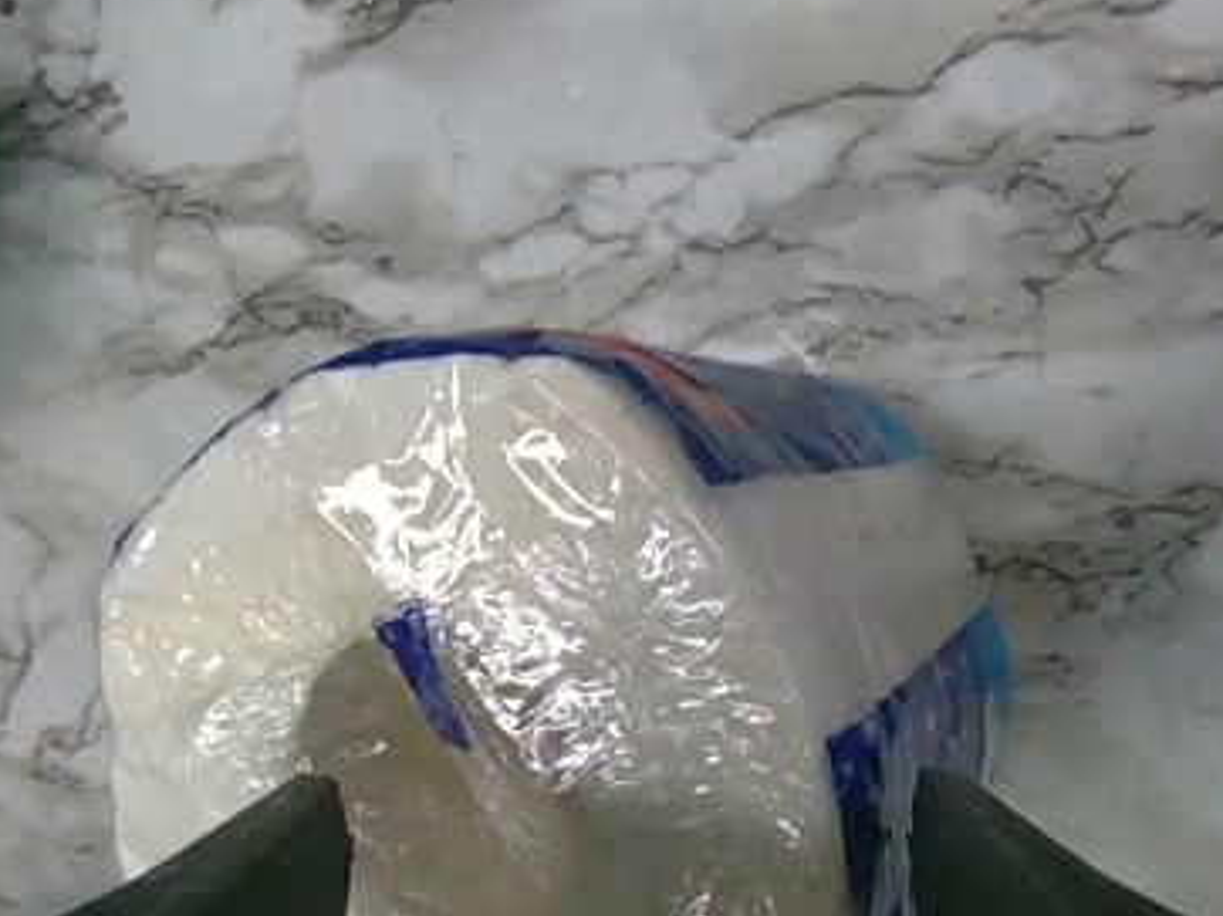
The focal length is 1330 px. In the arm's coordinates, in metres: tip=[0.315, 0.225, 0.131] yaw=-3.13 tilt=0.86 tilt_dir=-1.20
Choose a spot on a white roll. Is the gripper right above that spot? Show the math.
White roll: at (619, 623)
Where the gripper would land: (623, 804)
Offset right in the picture ≈ 0.000 m
Offset up in the picture ≈ 0.021 m
Picture right, in the arm's axes = (cos(yaw), sin(yaw)) = (cos(-3.13), sin(-3.13)) = (-1.000, -0.012)
Picture up, in the arm's axes = (-sin(yaw), cos(yaw)) = (0.012, -1.000)
Move = offset right × picture right + offset up × picture up = 0.000 × (-1.000, -0.012) + 0.021 × (0.012, -1.000) = (0.000, -0.021) m
New position = tip + move = (0.315, 0.225) + (0.000, -0.021) = (0.315, 0.204) m
Distance to move = √(0.000² + (-0.021)²) = 0.021 m
Lined up (within 0.02 m)? 0.021 ≥ 0.02, so no
